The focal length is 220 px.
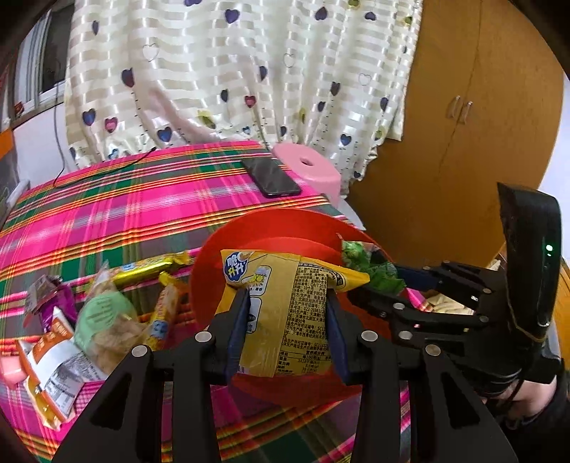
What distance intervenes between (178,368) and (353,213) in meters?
0.864

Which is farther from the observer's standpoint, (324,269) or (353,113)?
(353,113)

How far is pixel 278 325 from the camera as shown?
0.099 m

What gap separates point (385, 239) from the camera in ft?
3.266

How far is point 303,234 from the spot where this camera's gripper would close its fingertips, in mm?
172

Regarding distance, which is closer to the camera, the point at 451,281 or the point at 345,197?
the point at 451,281

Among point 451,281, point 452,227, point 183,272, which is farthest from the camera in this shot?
point 452,227

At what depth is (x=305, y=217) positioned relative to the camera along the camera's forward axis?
10.96 inches

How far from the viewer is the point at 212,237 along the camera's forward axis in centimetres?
21.0

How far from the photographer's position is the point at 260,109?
25.75 inches

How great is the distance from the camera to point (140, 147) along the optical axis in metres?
0.518

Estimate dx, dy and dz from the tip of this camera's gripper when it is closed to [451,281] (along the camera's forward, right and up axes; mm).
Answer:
(10, 140, 0)

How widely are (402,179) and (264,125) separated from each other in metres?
0.621

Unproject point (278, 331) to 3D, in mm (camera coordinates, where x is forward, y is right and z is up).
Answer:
(99, -2, -44)

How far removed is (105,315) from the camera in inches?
5.08

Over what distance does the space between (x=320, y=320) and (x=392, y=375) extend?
0.052 m

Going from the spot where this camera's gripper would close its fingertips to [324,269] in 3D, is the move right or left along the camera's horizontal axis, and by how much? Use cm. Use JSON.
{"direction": "right", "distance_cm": 2.2}

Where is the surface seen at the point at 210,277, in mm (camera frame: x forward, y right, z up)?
(205, -71, -38)

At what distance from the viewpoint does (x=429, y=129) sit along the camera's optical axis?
0.652 meters

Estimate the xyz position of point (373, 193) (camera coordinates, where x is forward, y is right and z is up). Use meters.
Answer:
(0.988, 0.440, 0.222)

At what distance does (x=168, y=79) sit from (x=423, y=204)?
1.000 metres

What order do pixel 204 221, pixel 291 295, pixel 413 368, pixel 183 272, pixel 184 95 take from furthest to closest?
pixel 184 95 > pixel 204 221 > pixel 183 272 > pixel 291 295 > pixel 413 368

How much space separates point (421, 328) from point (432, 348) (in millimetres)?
51

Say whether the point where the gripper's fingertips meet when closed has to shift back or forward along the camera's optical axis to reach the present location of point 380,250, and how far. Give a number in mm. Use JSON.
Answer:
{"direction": "forward", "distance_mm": 43}

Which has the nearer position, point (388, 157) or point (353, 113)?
point (353, 113)

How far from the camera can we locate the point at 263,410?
0.145m

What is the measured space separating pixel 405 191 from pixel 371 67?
54.3 centimetres
